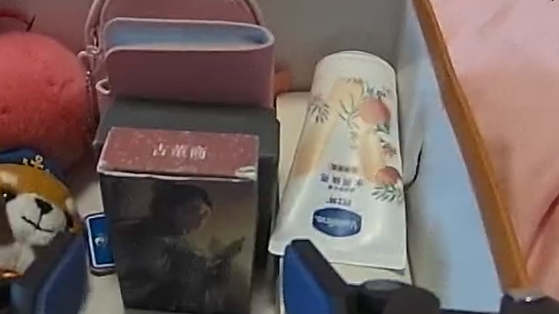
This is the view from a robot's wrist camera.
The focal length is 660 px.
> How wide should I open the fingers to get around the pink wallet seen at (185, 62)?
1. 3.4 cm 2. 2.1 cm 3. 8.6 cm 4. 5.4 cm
1
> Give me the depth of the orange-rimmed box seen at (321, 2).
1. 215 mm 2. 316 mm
2
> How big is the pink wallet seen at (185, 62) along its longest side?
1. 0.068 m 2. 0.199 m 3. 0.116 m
1
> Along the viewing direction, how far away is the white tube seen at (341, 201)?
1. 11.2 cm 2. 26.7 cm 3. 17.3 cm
2
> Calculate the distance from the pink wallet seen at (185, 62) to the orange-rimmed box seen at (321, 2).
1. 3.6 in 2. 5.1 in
1
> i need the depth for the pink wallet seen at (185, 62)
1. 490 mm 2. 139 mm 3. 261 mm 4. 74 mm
3
